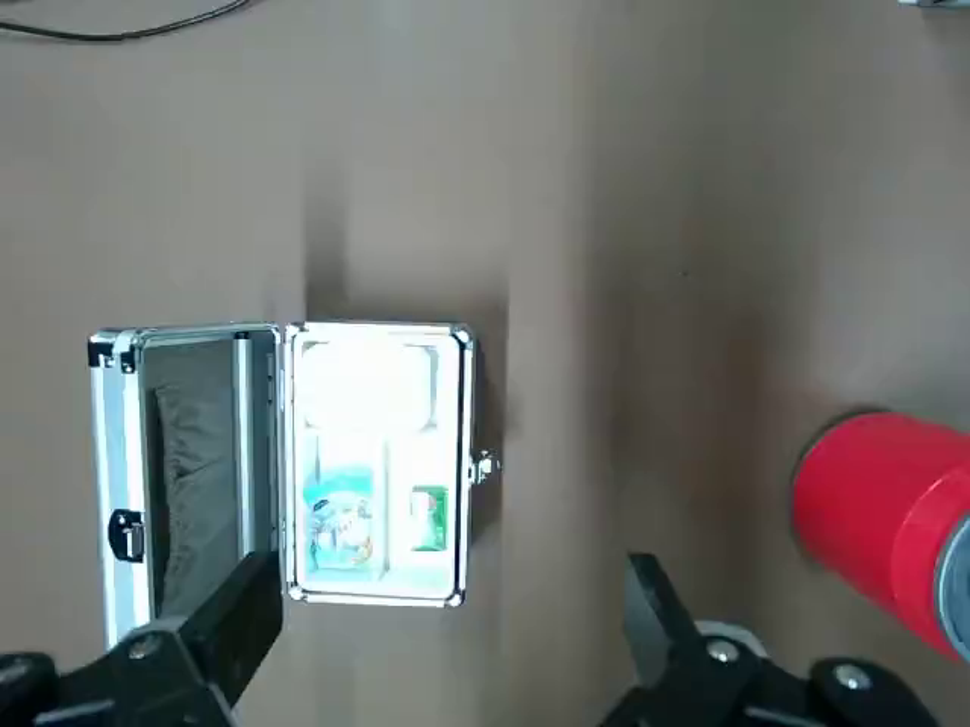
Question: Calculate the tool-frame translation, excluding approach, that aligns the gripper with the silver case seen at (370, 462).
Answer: 0.106 metres to the left / 0.081 metres down

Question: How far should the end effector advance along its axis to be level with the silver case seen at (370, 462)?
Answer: about 0.376 metres

